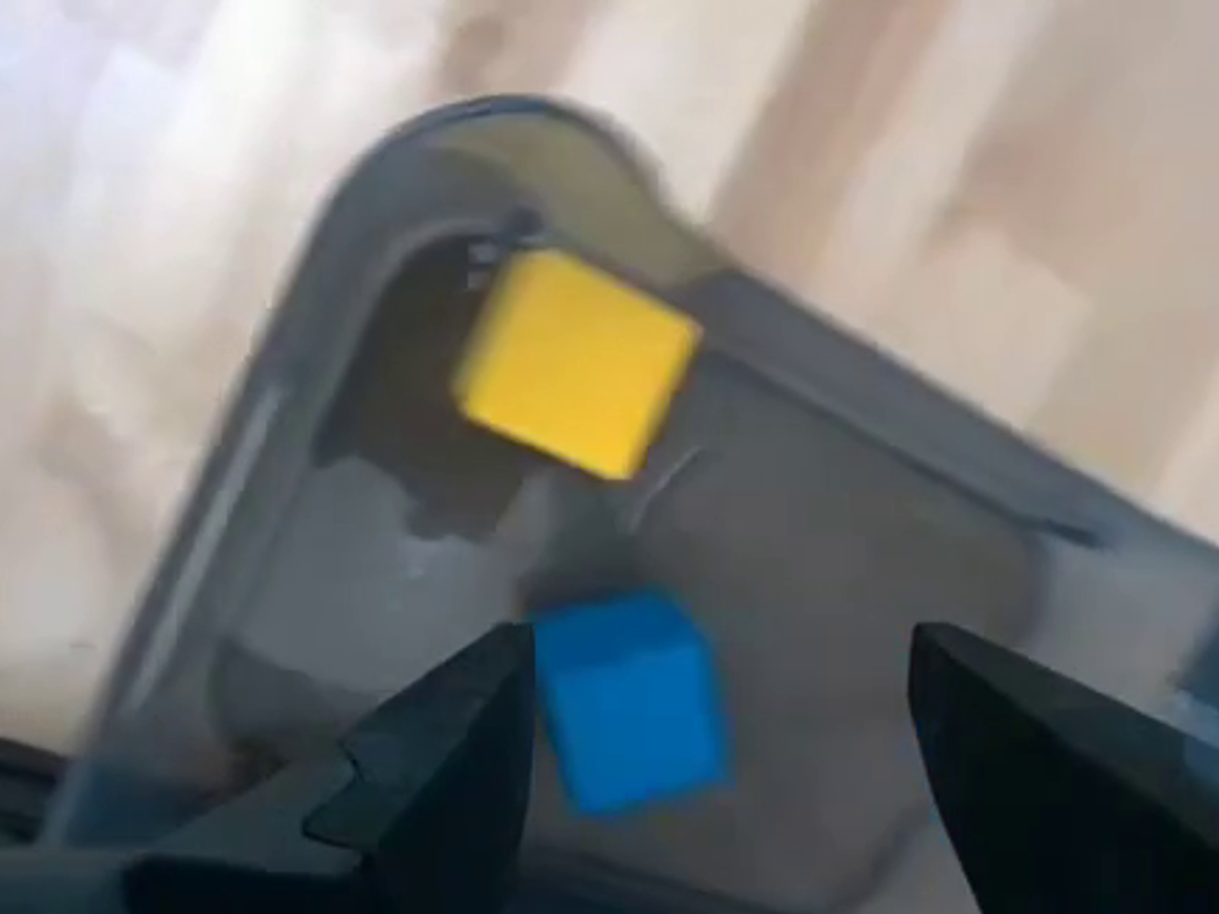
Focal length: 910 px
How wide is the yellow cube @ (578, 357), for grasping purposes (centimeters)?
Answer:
3.4 cm
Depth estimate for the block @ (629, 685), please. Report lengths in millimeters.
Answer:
169 mm
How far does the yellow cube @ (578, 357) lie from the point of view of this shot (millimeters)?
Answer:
151 mm
